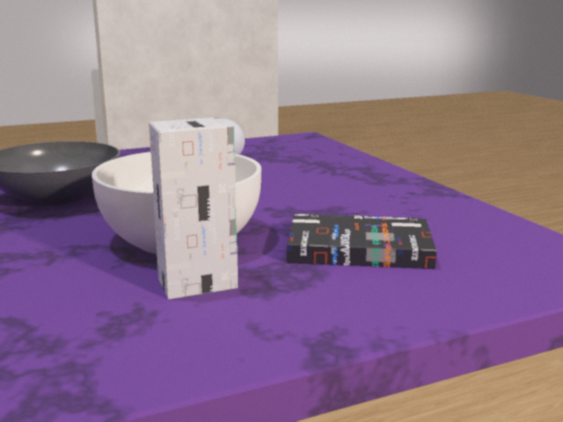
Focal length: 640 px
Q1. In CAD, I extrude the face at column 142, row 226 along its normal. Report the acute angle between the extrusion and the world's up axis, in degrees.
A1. 72°

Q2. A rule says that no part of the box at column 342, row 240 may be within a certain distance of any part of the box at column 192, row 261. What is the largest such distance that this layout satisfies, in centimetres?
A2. 5 centimetres

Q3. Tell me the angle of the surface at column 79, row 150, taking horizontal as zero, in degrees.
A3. 71°

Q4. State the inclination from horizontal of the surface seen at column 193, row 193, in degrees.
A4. 90°

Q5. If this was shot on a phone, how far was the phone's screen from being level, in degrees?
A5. 71°

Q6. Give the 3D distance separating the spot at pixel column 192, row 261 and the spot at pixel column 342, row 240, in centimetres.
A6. 12 centimetres

